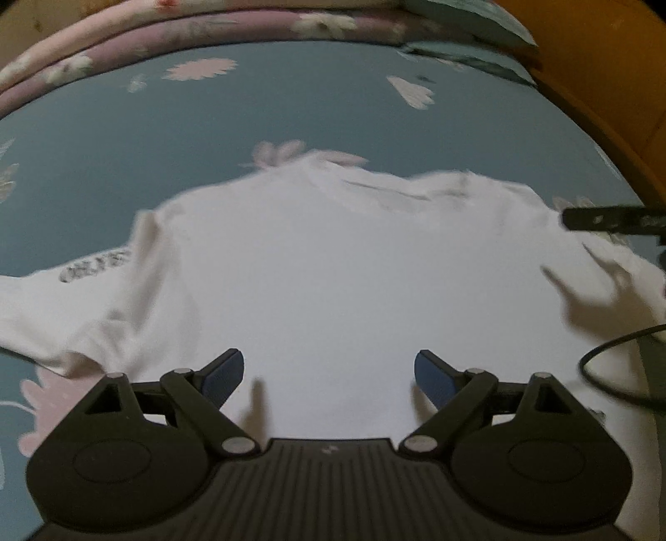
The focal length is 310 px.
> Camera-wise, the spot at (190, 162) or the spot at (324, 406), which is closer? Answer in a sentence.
Out of the spot at (190, 162) and the spot at (324, 406), closest to the camera is the spot at (324, 406).
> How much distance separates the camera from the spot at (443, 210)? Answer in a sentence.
The camera is separated from the spot at (443, 210) by 27.9 centimeters.
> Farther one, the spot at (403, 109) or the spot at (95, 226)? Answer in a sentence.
For the spot at (403, 109) versus the spot at (95, 226), the deeper object is the spot at (403, 109).
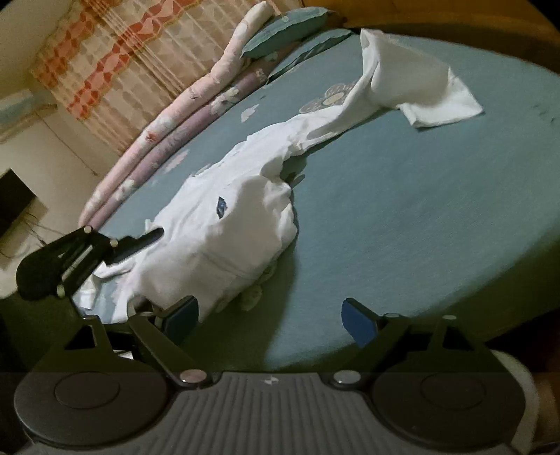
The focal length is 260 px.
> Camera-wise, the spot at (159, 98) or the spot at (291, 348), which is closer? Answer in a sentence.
Out of the spot at (159, 98) and the spot at (291, 348), closest to the camera is the spot at (291, 348).
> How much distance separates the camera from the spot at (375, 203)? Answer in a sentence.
The camera is separated from the spot at (375, 203) by 24.0 centimeters.
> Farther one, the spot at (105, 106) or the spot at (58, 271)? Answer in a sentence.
For the spot at (105, 106) versus the spot at (58, 271), the deeper object is the spot at (105, 106).
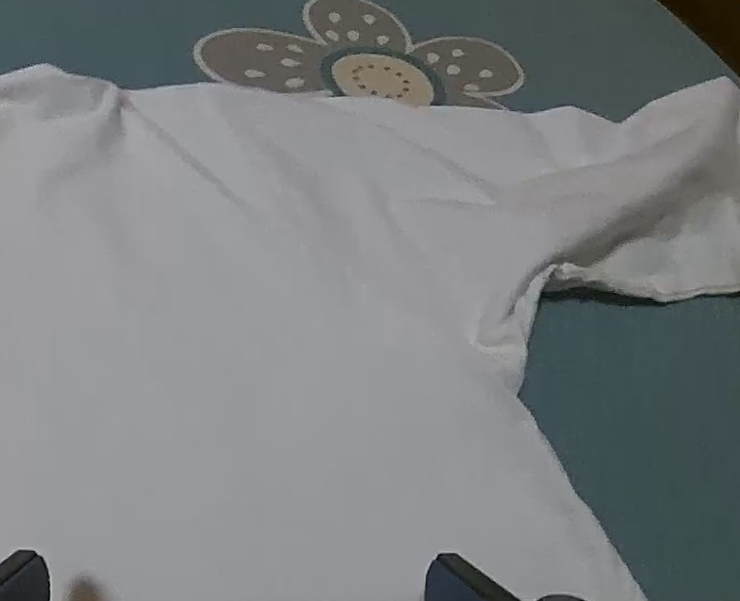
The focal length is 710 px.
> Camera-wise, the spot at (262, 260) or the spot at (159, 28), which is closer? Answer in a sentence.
Out of the spot at (262, 260) and the spot at (159, 28), closest to the camera is the spot at (262, 260).
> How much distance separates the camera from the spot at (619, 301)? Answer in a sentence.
The camera is separated from the spot at (619, 301) by 28.1 centimeters.
